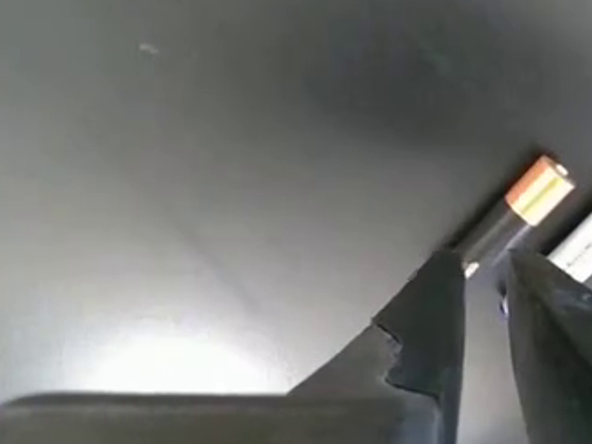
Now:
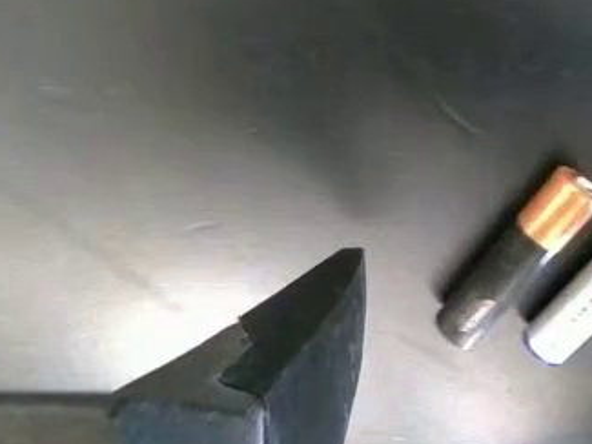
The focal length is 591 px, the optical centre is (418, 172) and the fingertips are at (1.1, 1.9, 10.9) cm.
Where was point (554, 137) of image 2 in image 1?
[540, 133]
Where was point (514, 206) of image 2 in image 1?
[504, 185]
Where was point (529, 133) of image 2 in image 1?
[521, 127]
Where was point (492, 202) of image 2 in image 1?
[488, 181]
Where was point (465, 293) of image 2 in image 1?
[457, 256]
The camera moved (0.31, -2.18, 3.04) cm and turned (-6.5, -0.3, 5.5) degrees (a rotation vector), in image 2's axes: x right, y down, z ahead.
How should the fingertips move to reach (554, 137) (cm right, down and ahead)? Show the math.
In image 1: (540, 133)
Lens distortion: small
With the camera's turn undone = (540, 133) rotated by (6.5, 0.3, -5.5) degrees = (537, 53)
Parallax in y = 53 - 137 = -84 px
Pixels from centre = 53 - 172 = -119 px
Depth = (focal length * move down - pixels from centre * move ahead) / parallax = (591 * (-2.18) - (-119) * 3.04) / (-84) = (-1288.38 - (-361.76)) / (-84) = -926.62 / (-84) = 11.0 cm
Right of the camera = (x - centre x) * depth / focal length = (554 - 418) * 11.0 / 591 = 2.5 cm
Down from the camera = (y - centre y) * depth / focal length = (137 - 172) * 11.0 / 591 = -0.7 cm
From the fingertips = (right, down, depth) - fingertips = (2.5, -0.7, 11.0) - (1.1, 1.9, 10.9) = (1.4, -2.6, 0.1) cm
If I closed now, would that point be between the fingertips? no
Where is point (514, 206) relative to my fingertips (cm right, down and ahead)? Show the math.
In image 1: (504, 185)
Lens distortion: small
With the camera's turn undone = (504, 185) rotated by (6.5, 0.3, -5.5) degrees = (505, 109)
Parallax in y = 109 - 206 = -97 px
Pixels from centre = 109 - 172 = -63 px
Depth = (focal length * move down - pixels from centre * move ahead) / parallax = (591 * (-2.18) - (-63) * 3.04) / (-97) = (-1288.38 - (-191.52)) / (-97) = -1096.86 / (-97) = 11.3 cm
Right of the camera = (x - centre x) * depth / focal length = (514 - 418) * 11.3 / 591 = 1.8 cm
Down from the camera = (y - centre y) * depth / focal length = (206 - 172) * 11.3 / 591 = 0.7 cm
From the fingertips = (right, down, depth) - fingertips = (1.8, 0.7, 11.3) - (1.1, 1.9, 10.9) = (0.7, -1.2, 0.4) cm
If I closed now, would that point be between the fingertips? maybe
